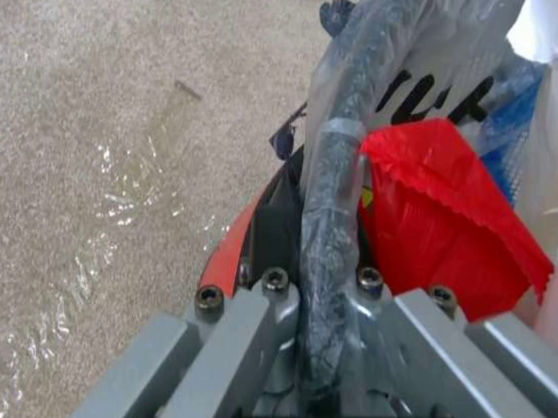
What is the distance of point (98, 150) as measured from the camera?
1.304 feet

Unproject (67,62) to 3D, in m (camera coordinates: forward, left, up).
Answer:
(0.424, 0.278, 0.145)

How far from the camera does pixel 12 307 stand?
308mm

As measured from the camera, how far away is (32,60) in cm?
40.6

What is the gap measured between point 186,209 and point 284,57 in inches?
12.04

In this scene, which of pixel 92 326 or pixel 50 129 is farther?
pixel 50 129

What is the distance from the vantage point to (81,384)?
0.309 meters

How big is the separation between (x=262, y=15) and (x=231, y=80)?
0.157m

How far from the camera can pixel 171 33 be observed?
0.514 meters

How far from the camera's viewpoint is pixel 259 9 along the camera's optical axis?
0.623 meters

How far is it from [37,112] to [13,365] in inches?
8.58

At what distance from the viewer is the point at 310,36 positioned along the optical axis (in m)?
0.658

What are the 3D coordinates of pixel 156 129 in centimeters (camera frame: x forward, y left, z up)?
(44.1, 16.4, 8.1)

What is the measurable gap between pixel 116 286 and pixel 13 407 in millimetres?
112

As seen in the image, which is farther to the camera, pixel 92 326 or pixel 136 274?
pixel 136 274

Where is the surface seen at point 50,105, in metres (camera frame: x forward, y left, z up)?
(0.394, 0.279, 0.095)

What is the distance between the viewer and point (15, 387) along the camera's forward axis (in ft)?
0.947

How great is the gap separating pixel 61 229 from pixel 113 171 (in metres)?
0.076

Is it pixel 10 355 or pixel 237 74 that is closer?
pixel 10 355

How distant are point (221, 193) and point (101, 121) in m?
0.166

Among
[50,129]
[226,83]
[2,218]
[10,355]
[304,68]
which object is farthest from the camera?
[304,68]

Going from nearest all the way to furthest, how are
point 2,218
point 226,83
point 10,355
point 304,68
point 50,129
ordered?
point 10,355 → point 2,218 → point 50,129 → point 226,83 → point 304,68

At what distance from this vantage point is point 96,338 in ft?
1.072
